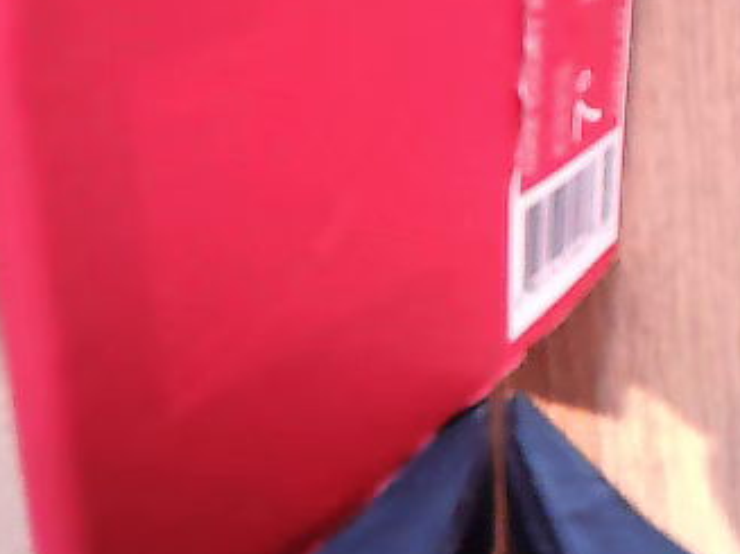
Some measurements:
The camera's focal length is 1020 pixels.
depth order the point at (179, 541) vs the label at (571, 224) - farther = label at (571, 224)
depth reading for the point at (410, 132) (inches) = 4.0
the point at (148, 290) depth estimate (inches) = 3.0
